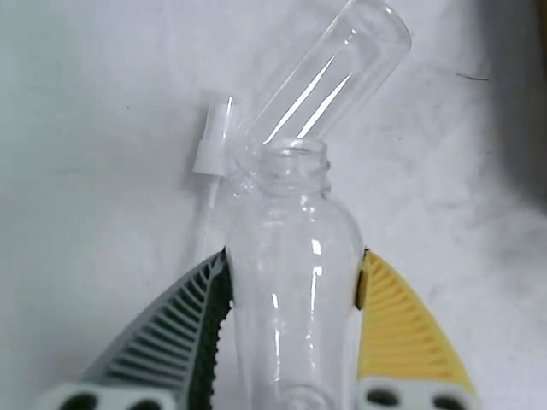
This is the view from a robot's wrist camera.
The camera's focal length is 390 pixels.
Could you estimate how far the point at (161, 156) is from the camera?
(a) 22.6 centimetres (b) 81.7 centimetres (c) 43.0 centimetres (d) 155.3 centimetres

a

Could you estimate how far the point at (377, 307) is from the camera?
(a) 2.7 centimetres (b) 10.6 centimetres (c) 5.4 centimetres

b

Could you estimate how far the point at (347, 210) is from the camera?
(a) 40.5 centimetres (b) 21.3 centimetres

b

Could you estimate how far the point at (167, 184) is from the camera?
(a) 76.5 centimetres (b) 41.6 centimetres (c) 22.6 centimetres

c

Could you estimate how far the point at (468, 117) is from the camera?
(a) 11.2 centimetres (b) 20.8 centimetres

b

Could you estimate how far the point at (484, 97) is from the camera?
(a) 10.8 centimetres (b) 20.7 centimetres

b

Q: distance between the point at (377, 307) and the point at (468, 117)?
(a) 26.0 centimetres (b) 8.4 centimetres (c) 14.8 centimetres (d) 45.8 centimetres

c

